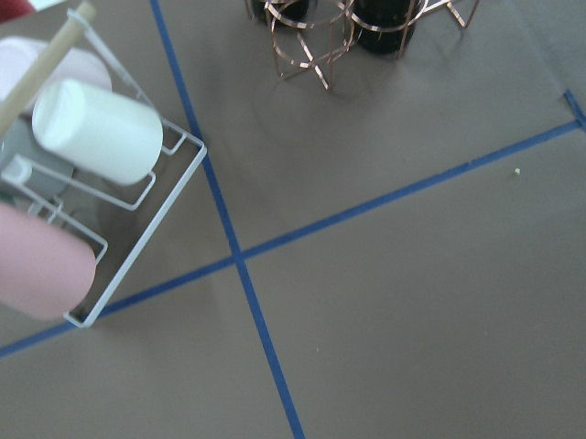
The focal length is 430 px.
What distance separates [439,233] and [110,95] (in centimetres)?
34.7

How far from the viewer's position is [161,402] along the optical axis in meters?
0.431

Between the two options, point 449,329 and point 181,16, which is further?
point 181,16

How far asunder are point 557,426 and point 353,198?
0.964 ft

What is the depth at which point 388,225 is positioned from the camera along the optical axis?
1.504 feet

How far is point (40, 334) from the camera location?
0.457 m

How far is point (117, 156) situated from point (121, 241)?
130mm

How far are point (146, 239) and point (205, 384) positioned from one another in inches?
6.63

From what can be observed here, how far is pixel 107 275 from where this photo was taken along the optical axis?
466mm

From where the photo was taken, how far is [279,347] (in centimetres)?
43.6

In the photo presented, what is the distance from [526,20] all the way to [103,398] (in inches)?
25.00

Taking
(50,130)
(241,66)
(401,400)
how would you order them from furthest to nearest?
(241,66) → (401,400) → (50,130)

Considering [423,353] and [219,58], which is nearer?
[423,353]

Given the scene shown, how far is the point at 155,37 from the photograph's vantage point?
53.6 centimetres

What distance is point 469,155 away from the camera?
47.0 cm

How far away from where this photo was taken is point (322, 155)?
1.584 feet

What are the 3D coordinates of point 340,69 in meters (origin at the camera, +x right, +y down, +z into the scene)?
(0.055, -0.180, 0.504)

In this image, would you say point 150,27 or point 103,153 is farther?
point 150,27

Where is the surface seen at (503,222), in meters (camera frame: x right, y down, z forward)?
(0.221, 0.001, 0.449)

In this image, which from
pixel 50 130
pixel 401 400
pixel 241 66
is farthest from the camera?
pixel 241 66

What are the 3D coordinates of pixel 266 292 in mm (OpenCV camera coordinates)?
(-28, 74, 451)

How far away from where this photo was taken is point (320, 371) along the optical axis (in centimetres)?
42.7

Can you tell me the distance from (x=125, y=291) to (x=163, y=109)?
21.8 centimetres
